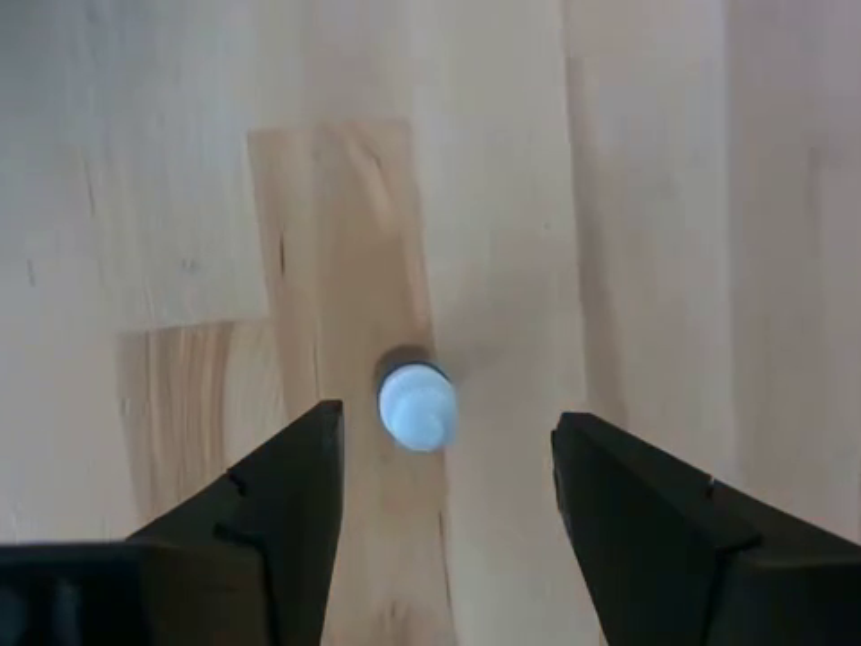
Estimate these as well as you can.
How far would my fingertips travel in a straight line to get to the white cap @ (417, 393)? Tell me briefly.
The straight-line distance between the gripper tips and the white cap @ (417, 393) is 0.7 in.
